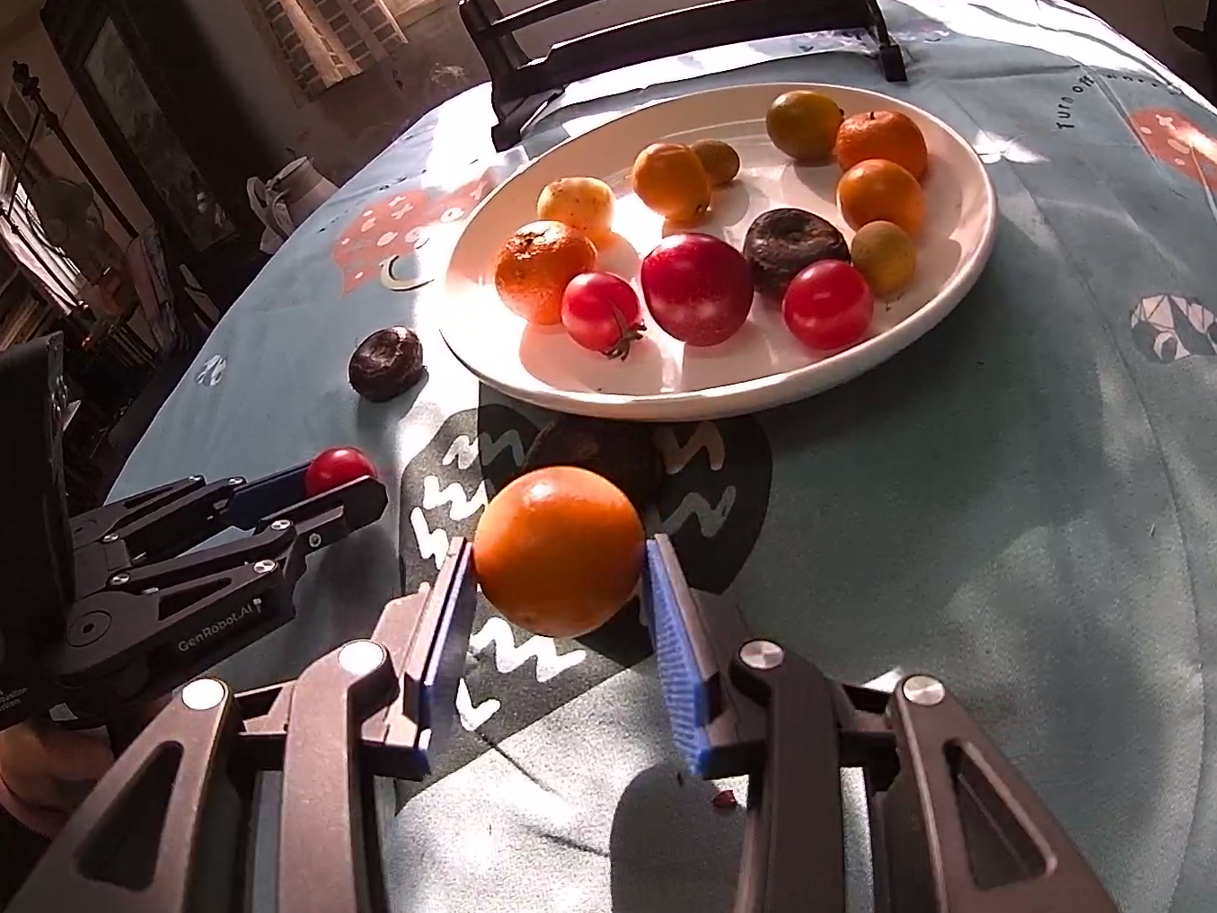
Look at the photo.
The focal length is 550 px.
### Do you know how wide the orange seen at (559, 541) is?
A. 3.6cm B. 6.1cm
A

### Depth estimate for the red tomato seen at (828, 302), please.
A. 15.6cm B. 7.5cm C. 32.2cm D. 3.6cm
A

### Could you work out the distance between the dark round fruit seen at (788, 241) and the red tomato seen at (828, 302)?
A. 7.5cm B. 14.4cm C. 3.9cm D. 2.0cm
C

